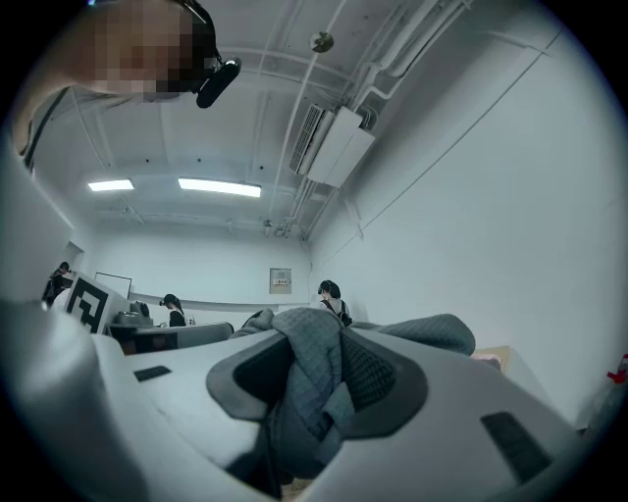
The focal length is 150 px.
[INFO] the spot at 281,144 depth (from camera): 1.941 metres.
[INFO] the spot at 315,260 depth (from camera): 3.251 metres.
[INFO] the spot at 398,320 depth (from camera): 1.238 metres.
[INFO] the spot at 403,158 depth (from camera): 1.280 metres.
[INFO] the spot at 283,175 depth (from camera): 2.433 metres.
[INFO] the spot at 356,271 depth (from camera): 1.932 metres.
